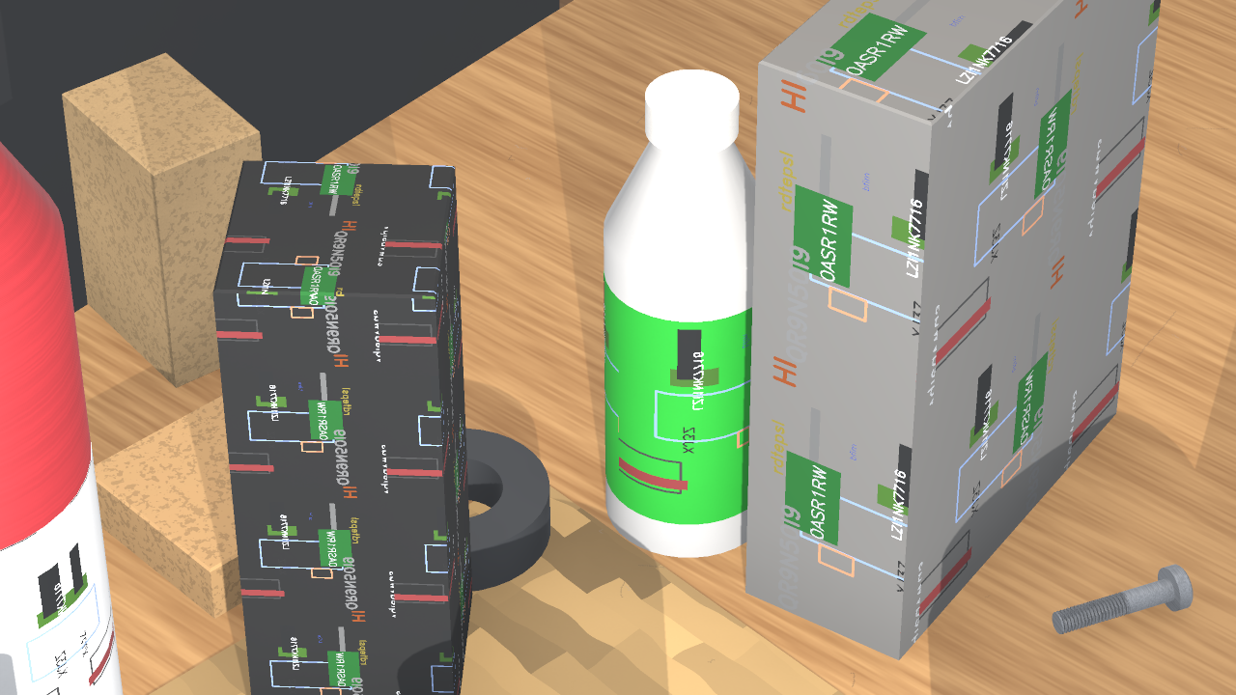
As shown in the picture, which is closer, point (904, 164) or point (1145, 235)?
point (904, 164)

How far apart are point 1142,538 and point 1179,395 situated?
0.080 m

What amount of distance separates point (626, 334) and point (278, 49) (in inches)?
24.58

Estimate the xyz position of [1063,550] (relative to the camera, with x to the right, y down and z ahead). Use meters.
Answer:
(0.152, 0.069, 1.214)

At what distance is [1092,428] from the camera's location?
4.114 ft

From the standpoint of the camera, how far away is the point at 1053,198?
1.142m

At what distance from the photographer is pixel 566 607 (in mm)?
1192

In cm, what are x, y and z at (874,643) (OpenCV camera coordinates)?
(8.5, 9.8, 117.4)

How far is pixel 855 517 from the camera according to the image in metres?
1.146

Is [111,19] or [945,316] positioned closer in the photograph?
[945,316]

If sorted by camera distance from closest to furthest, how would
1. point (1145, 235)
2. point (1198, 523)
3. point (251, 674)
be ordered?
point (251, 674), point (1198, 523), point (1145, 235)

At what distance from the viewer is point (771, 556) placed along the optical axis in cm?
118.0

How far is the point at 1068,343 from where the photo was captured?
3.944 feet

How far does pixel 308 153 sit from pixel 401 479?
741 mm

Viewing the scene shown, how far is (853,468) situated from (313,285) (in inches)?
7.82

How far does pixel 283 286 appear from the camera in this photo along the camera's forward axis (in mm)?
1038

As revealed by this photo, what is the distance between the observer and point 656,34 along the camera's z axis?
1.465 m
